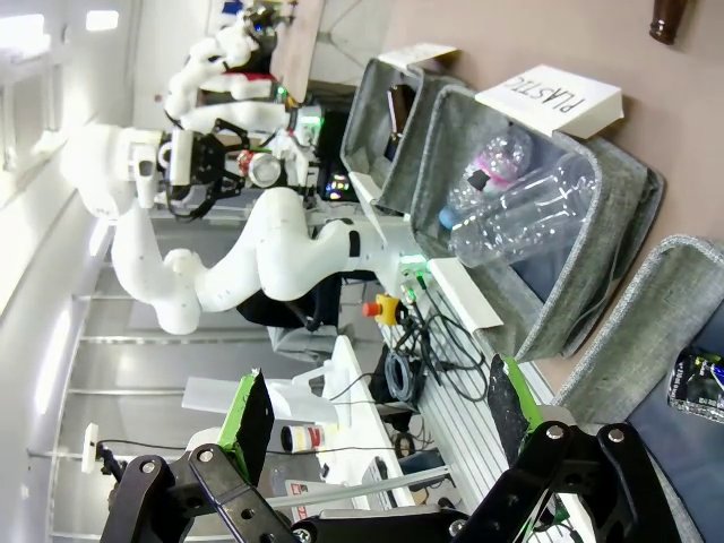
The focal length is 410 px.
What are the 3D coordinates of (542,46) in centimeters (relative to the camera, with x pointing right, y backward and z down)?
(22.3, -42.3, -28.8)

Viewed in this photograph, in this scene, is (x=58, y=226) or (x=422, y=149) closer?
(x=422, y=149)

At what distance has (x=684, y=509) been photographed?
0.241 metres

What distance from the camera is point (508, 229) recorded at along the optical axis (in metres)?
0.458

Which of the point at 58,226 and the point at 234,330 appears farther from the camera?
the point at 234,330

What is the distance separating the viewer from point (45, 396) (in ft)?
7.278

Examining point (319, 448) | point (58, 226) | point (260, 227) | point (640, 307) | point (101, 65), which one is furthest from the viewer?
point (101, 65)

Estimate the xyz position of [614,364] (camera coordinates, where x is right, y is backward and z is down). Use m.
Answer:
(0.219, -0.308, 0.075)

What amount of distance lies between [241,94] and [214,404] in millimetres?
2039

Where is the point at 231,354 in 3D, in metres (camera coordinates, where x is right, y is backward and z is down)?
(-1.135, -3.418, 0.654)

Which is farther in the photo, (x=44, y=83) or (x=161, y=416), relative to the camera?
(x=161, y=416)

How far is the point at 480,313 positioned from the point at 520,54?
1.121ft

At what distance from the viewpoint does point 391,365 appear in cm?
105.9

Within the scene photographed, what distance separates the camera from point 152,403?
2.815 m

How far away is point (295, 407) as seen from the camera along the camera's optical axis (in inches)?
38.23

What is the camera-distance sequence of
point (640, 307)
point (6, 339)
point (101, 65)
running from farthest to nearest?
point (101, 65) → point (6, 339) → point (640, 307)

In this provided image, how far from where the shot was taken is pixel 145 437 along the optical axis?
102.53 inches

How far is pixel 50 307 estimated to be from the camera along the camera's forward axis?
8.180 feet

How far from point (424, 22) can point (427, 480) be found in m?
0.956

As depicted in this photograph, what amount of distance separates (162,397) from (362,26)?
9.447 feet

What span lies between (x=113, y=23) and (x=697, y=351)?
4674 millimetres

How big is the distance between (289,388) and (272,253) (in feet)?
1.523

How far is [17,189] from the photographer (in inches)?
74.41
